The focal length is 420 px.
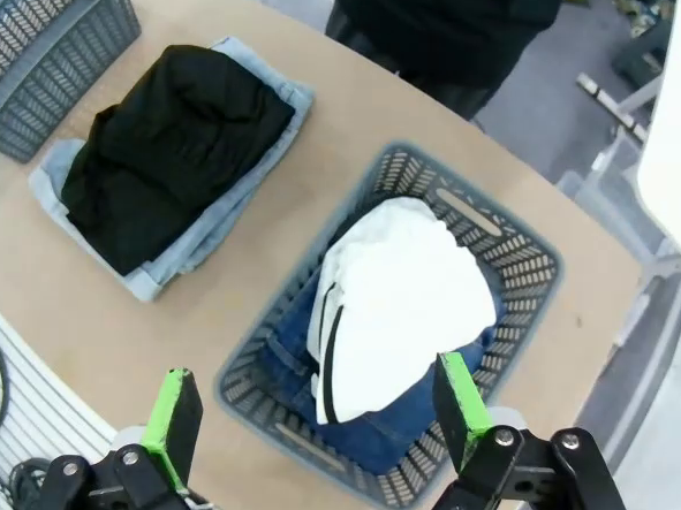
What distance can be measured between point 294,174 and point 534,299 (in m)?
0.314

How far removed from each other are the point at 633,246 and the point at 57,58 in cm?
180.9

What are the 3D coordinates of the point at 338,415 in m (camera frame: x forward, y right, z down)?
(0.332, -0.002, 0.133)

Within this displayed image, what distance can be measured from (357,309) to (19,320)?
0.470 m

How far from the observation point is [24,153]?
0.471 metres

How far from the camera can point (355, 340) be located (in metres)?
0.343

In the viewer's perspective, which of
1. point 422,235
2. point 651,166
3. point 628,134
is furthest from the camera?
point 628,134

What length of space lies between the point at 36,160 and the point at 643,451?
6.648 ft

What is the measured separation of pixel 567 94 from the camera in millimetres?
1605

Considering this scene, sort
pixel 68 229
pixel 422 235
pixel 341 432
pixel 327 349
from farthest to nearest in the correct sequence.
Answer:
pixel 68 229 → pixel 341 432 → pixel 422 235 → pixel 327 349

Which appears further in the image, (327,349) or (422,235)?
(422,235)

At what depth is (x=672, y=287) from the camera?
1.488m

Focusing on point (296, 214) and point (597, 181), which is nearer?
point (296, 214)

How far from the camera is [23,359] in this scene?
1.878 ft

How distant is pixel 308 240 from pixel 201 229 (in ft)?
0.414

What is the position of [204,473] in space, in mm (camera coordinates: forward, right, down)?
(441, -165, 265)

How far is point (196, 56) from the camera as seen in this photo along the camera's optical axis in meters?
0.439

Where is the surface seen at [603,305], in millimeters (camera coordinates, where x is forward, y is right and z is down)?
(509, 372, 70)

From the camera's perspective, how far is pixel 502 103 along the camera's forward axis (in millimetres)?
1562

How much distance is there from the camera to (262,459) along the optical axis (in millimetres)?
450

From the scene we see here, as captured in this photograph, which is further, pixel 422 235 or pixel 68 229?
pixel 68 229

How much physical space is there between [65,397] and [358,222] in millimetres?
571

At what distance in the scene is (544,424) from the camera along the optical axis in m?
0.477
